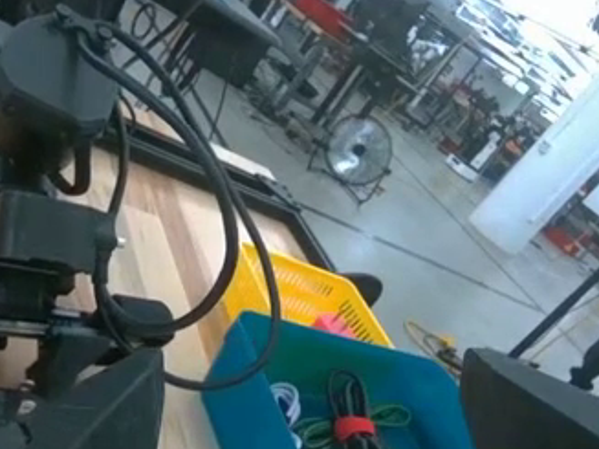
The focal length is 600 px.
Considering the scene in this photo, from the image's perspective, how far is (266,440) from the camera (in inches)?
14.03

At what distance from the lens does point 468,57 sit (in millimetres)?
5220

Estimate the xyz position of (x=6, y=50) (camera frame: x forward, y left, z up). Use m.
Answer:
(0.291, 0.145, 0.086)

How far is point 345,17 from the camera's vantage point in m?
4.866

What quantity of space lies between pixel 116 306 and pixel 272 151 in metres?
4.025

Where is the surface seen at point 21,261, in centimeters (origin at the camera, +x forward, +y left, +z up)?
(28.5, 13.8, -1.8)

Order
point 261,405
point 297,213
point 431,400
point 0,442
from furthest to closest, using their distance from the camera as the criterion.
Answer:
point 297,213 → point 431,400 → point 261,405 → point 0,442

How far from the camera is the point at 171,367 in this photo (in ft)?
1.416

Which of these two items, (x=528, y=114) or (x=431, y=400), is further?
(x=528, y=114)

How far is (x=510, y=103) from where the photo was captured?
5.138m

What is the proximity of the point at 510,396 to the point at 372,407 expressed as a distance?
1.582 ft

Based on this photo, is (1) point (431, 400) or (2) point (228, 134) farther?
(2) point (228, 134)

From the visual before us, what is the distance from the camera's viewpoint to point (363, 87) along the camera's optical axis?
503.8 centimetres

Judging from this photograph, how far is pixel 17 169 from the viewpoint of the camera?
33.0 centimetres

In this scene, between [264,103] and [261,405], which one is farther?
[264,103]

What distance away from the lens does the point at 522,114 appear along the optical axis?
16.707 feet

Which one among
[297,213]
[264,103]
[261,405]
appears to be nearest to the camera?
[261,405]

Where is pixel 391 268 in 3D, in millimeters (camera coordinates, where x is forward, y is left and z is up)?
(3842, -574, -284)

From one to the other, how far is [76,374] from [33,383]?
2.3cm

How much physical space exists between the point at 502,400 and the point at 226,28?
46.45 inches

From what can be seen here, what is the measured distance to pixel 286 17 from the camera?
482.1 centimetres

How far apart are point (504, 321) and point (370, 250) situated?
122.6 centimetres

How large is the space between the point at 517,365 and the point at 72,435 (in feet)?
0.226
